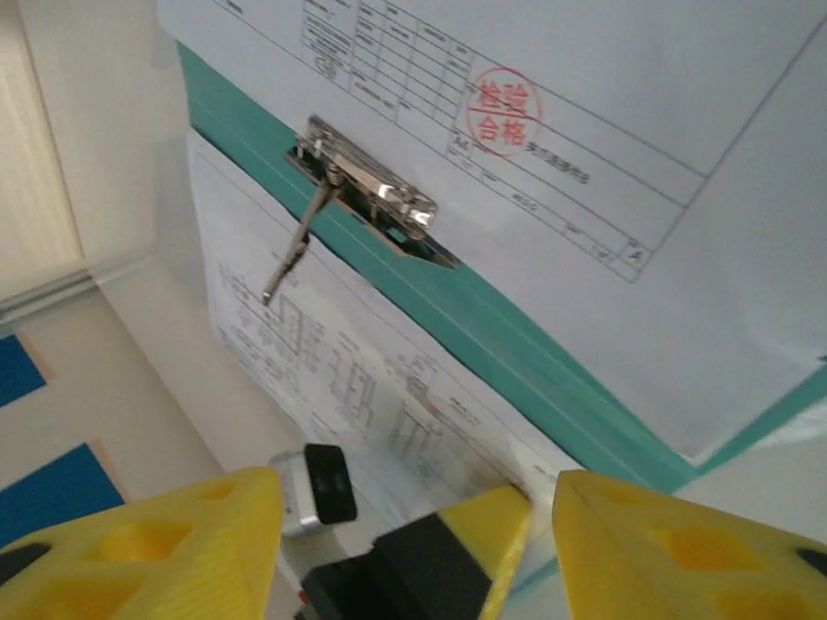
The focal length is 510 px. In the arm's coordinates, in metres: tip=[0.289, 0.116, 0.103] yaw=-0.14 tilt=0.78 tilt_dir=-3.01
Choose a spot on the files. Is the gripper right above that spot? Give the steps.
Files: pixel (646, 258)
Going straight down, the gripper lands at: (635, 290)
Offset right in the picture ≈ 0.001 m
Offset up in the picture ≈ 0.010 m
Picture right, in the arm's axes = (cos(yaw), sin(yaw)) = (cos(-0.14), sin(-0.14)) = (0.990, -0.140)
Picture up, in the arm's axes = (-sin(yaw), cos(yaw)) = (0.140, 0.990)
Move = offset right × picture right + offset up × picture up = 0.001 × (0.990, -0.140) + 0.010 × (0.140, 0.990) = (0.002, 0.010) m
Target = tip + move = (0.289, 0.116) + (0.002, 0.010) = (0.291, 0.126) m
Length of the move = √(0.002² + 0.010²) = 0.010 m
Lined up (within 0.02 m)? 0.010 < 0.02, so yes
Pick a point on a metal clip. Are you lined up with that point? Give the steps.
Metal clip: pixel (368, 194)
Going straight down, the gripper lands at: (635, 290)
Offset right in the picture ≈ -0.112 m
Offset up in the picture ≈ -0.007 m, after correcting for the viewing angle (in raw pixels, the point is above the landing spot)
Picture right, in the arm's axes = (cos(yaw), sin(yaw)) = (cos(-0.14), sin(-0.14)) = (0.990, -0.140)
Picture up, in the arm's axes = (-sin(yaw), cos(yaw)) = (0.140, 0.990)
Move = offset right × picture right + offset up × picture up = -0.112 × (0.990, -0.140) + (-0.007) × (0.140, 0.990) = (-0.112, 0.009) m
Target = tip + move = (0.289, 0.116) + (-0.112, 0.009) = (0.177, 0.125) m
Length of the move = √((-0.112)² + 0.009²) = 0.112 m
Lined up (within 0.02 m)? 0.112 ≥ 0.02, so no
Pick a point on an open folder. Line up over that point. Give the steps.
Open folder: pixel (517, 333)
Going straight down, the gripper lands at: (635, 290)
Offset right in the picture ≈ -0.035 m
Offset up in the picture ≈ -0.038 m
Picture right, in the arm's axes = (cos(yaw), sin(yaw)) = (cos(-0.14), sin(-0.14)) = (0.990, -0.140)
Picture up, in the arm's axes = (-sin(yaw), cos(yaw)) = (0.140, 0.990)
Move = offset right × picture right + offset up × picture up = -0.035 × (0.990, -0.140) + (-0.038) × (0.140, 0.990) = (-0.040, -0.033) m
Target = tip + move = (0.289, 0.116) + (-0.040, -0.033) = (0.249, 0.083) m
Length of the move = √((-0.040)² + (-0.033)²) = 0.052 m
Lined up before the move (within 0.02 m)? 0.052 ≥ 0.02, so no
